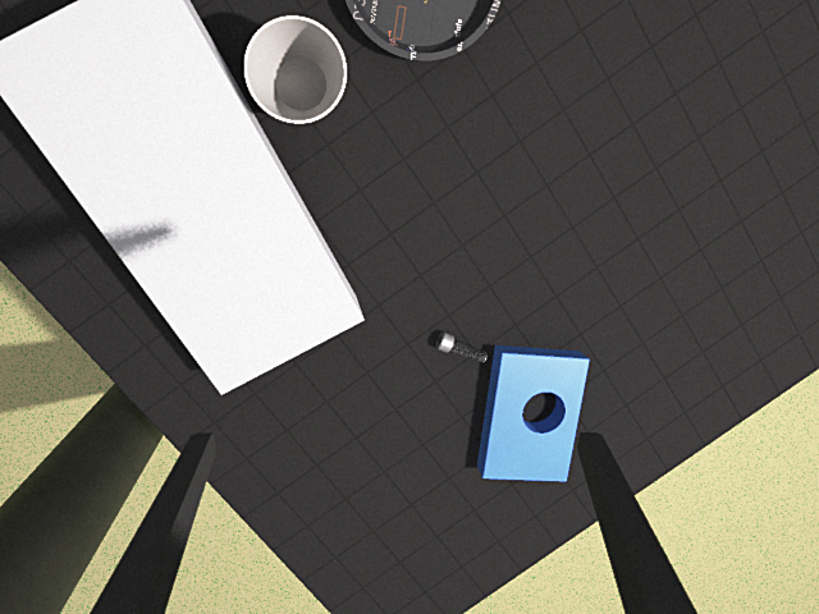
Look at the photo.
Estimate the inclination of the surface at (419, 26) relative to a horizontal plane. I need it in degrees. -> 0°
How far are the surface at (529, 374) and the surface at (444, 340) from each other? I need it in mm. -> 62 millimetres
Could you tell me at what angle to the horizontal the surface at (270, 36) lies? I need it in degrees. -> 85°
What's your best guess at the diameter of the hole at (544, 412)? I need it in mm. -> 31 millimetres
